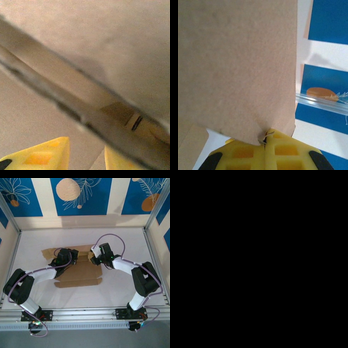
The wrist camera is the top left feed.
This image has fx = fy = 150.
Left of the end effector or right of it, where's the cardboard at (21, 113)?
left
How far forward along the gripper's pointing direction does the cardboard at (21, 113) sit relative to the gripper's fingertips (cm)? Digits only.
7.6
